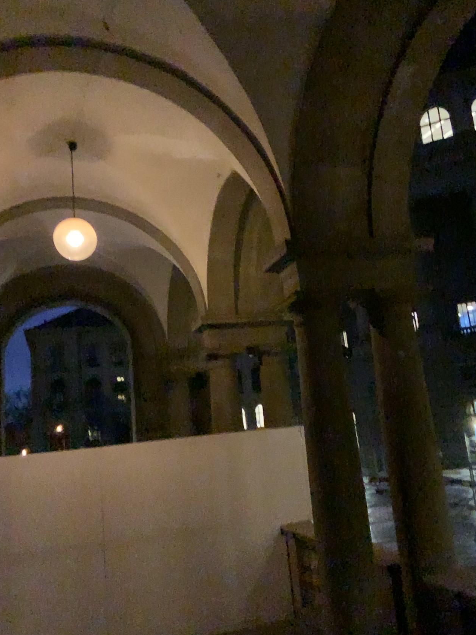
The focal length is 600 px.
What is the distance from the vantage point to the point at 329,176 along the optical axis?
4.79 metres

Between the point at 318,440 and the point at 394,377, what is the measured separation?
2.79 ft

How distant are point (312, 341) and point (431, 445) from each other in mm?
1229

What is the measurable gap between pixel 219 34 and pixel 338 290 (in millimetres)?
2069

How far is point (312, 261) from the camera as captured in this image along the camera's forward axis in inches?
183

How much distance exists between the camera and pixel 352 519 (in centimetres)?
439

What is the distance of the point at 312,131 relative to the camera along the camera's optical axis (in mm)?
4610

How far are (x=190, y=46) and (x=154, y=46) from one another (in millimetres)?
343

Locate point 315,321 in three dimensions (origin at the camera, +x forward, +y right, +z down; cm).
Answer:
(460, 59, 3)

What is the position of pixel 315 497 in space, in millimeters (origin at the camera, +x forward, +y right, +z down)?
(4395, 559, 1289)

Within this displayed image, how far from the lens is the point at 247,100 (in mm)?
4540

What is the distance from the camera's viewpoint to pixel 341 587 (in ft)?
14.1

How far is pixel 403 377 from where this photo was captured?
476 cm

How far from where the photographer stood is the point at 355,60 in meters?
4.29

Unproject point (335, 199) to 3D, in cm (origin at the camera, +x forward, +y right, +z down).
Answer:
(482, 79, -95)

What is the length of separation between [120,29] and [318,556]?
409 centimetres

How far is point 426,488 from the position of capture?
4.55 m
